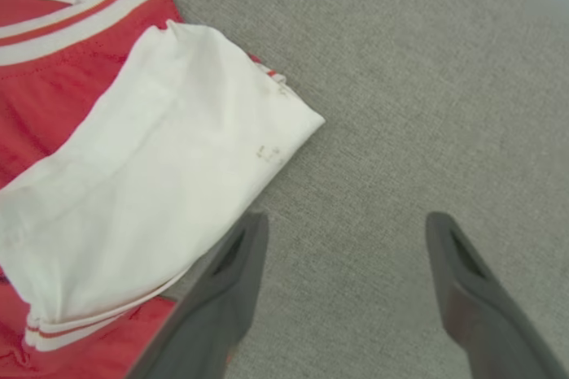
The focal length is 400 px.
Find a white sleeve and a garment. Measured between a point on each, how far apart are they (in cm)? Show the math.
White sleeve: pixel (102, 223), depth: about 16.6 cm
Garment: pixel (59, 132), depth: about 18.0 cm
Offset across the image: about 5.1 cm
Depth offset = 18.0 - 16.6 = 1.4 cm
Total distance = sqrt(offset across the image^2 + depth offset^2) = sqrt(5.1^2 + 1.4^2) = 5.3 cm
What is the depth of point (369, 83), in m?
0.225
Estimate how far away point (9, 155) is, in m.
0.171
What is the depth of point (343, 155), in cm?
21.9
